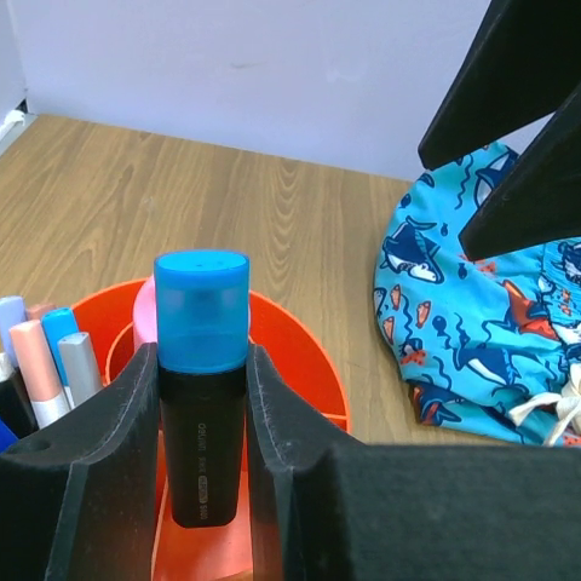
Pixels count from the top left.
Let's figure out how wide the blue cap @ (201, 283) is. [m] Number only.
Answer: 0.025
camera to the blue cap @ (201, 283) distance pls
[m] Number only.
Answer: 0.121
